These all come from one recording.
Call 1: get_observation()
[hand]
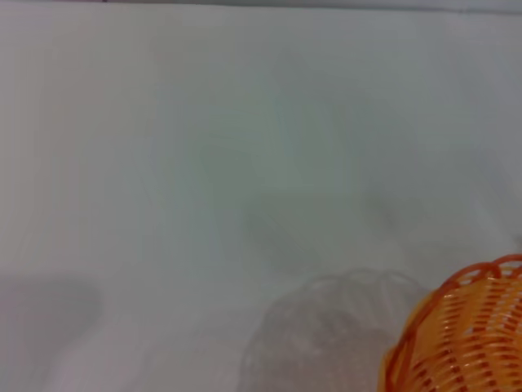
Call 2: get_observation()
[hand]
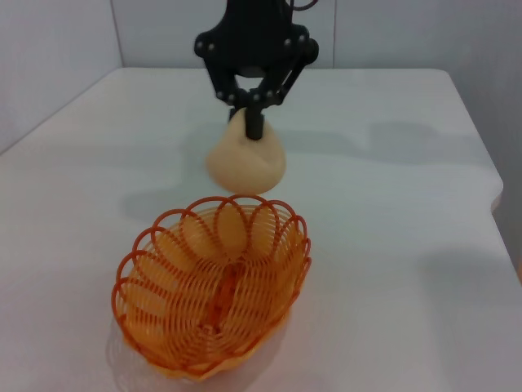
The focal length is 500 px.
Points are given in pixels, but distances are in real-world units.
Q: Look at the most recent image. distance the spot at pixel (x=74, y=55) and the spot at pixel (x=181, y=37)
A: About 19.8 cm.
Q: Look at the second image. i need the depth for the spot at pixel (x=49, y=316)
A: The spot at pixel (x=49, y=316) sits about 41.6 cm away.
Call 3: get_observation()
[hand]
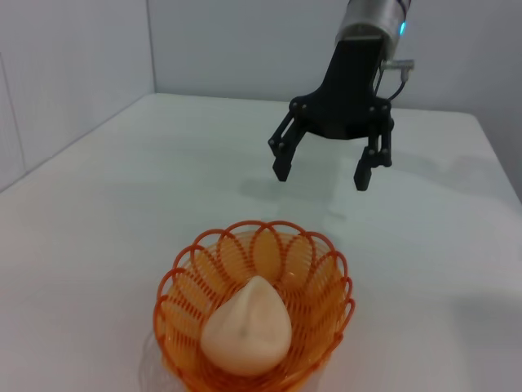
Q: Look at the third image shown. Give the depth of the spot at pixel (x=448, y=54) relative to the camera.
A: Roughly 84.2 cm.
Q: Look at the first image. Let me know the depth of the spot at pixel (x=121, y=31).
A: That's 36.3 cm.
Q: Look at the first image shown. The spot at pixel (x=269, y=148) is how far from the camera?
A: Somewhere near 36.4 cm.
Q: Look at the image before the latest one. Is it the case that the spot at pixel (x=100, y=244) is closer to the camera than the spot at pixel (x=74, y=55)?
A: Yes.
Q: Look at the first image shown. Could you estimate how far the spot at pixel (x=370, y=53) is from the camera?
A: Maybe 45.4 cm.
